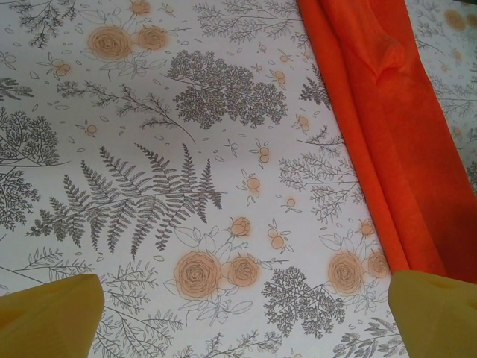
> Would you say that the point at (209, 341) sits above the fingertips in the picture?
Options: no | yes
no
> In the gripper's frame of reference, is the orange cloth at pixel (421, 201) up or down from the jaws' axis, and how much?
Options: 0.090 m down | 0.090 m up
0.090 m down
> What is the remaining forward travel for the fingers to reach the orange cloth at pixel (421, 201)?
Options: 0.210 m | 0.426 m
0.210 m
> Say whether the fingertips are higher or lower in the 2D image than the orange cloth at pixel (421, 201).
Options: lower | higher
lower
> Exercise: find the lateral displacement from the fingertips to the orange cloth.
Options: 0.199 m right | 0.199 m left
0.199 m right
